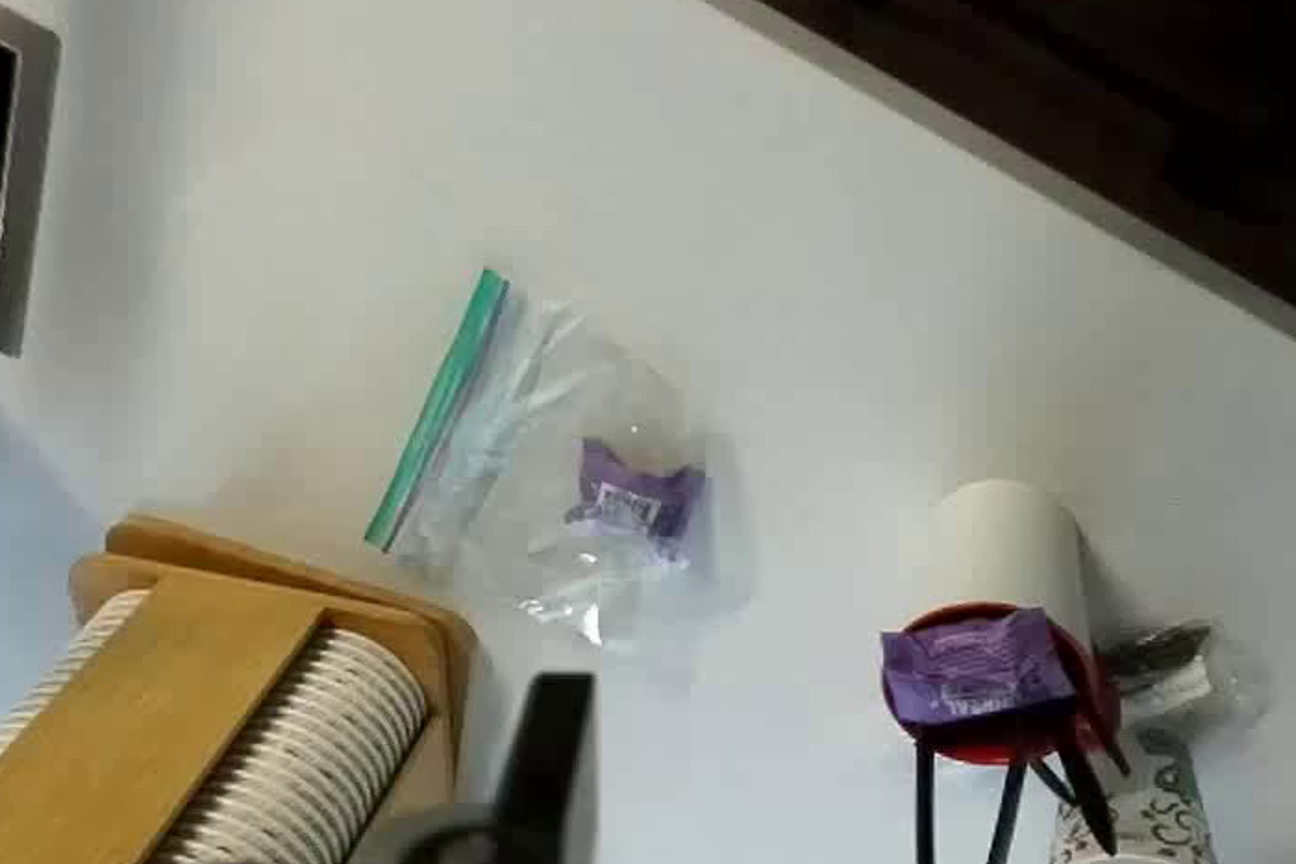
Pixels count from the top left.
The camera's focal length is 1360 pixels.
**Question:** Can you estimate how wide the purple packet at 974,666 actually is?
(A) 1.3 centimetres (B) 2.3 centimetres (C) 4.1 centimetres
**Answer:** (C)

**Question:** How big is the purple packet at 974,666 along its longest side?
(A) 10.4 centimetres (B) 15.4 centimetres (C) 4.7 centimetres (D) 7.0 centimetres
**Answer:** (D)

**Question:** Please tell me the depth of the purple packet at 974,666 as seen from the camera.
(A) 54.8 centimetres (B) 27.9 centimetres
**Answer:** (A)

